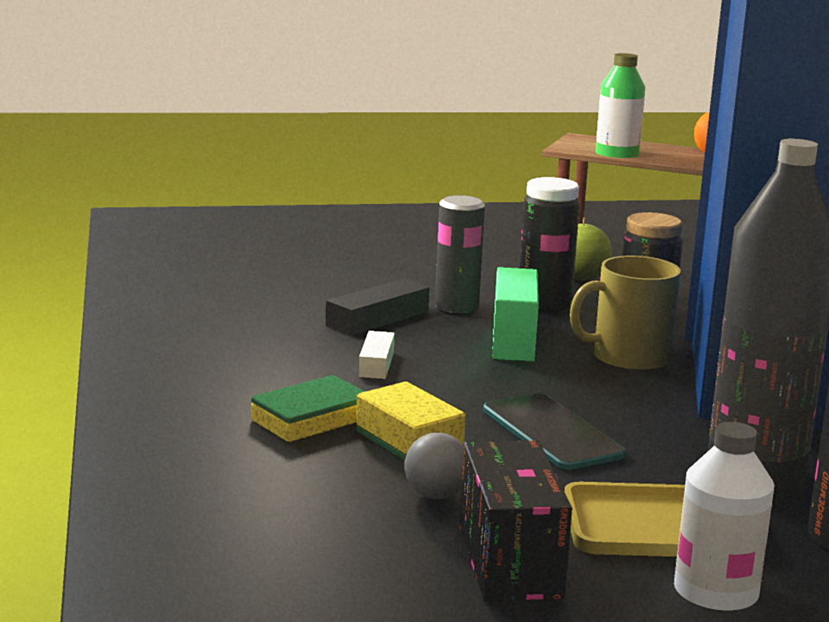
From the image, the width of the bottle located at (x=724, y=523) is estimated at 0.2 ft.
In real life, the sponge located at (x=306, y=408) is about 0.3 ft long.
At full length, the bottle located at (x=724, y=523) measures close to 0.5 ft.
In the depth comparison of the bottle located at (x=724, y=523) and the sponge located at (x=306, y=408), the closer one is the bottle.
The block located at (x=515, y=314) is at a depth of 4.9 ft.
